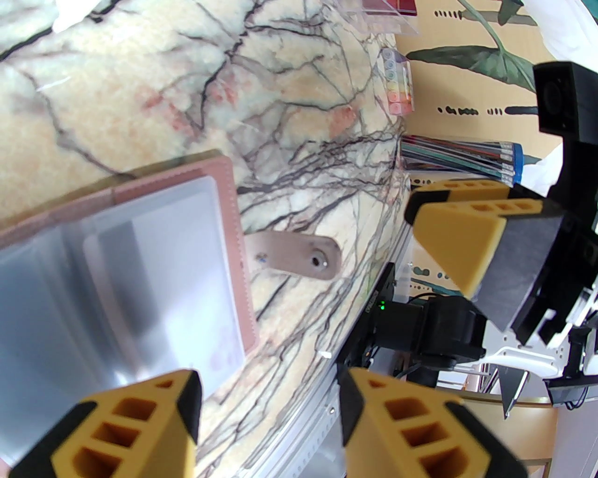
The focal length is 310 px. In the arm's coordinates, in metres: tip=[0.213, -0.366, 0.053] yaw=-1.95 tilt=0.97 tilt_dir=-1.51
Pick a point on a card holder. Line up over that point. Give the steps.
Card holder: at (140, 270)
Spot straight below the gripper: (182, 341)
Offset right in the picture ≈ -0.016 m
Offset up in the picture ≈ 0.032 m
Picture right, in the arm's axes = (cos(yaw), sin(yaw)) = (cos(-1.95), sin(-1.95)) = (-0.370, -0.929)
Picture up, in the arm's axes = (-sin(yaw), cos(yaw)) = (0.929, -0.370)
Move = offset right × picture right + offset up × picture up = -0.016 × (-0.370, -0.929) + 0.032 × (0.929, -0.370) = (0.036, 0.003) m
New position = tip + move = (0.213, -0.366) + (0.036, 0.003) = (0.249, -0.363) m
Length of the move = √(0.036² + 0.003²) = 0.036 m
Lined up before moving (within 0.02 m)? 0.036 ≥ 0.02, so no
